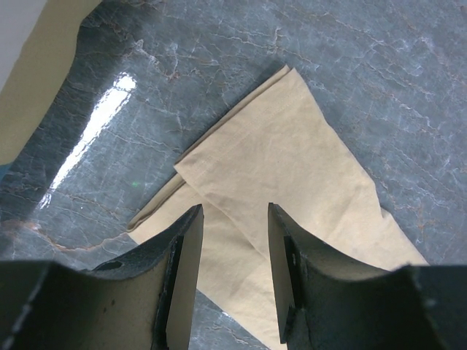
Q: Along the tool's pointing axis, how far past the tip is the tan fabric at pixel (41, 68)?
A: Roughly 4.2 cm
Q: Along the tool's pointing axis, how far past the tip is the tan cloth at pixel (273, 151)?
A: Roughly 10.1 cm
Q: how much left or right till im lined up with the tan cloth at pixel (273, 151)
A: Right 3.4 cm
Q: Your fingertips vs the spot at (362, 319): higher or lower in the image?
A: Higher
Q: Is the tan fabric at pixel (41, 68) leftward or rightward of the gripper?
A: Left
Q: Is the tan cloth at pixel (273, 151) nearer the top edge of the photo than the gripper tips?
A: Yes
